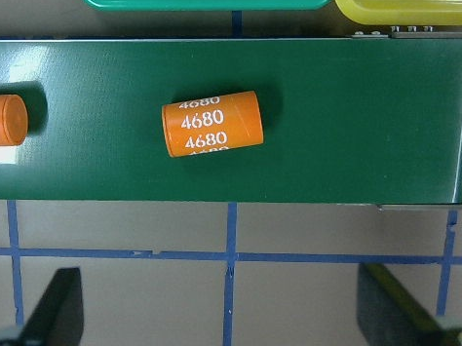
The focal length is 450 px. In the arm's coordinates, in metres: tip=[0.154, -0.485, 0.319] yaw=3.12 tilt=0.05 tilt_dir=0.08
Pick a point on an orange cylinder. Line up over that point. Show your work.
Orange cylinder: pixel (218, 122)
Spot straight below the gripper: (210, 149)
Offset right in the image ≈ 0.008 m
Offset up in the image ≈ 0.023 m
Image right, in the arm's axes = (cos(yaw), sin(yaw)) = (cos(3.12), sin(3.12)) = (-1.000, 0.022)
Image up, in the arm's axes = (-sin(yaw), cos(yaw)) = (-0.022, -1.000)
Move = offset right × image right + offset up × image up = 0.008 × (-1.000, 0.022) + 0.023 × (-0.022, -1.000) = (-0.009, -0.023) m
New position = tip + move = (0.154, -0.485) + (-0.009, -0.023) = (0.145, -0.508) m
Length of the move = √((-0.009)² + (-0.023)²) = 0.025 m
Lined up before the move (within 0.02 m)? 0.025 ≥ 0.02, so no
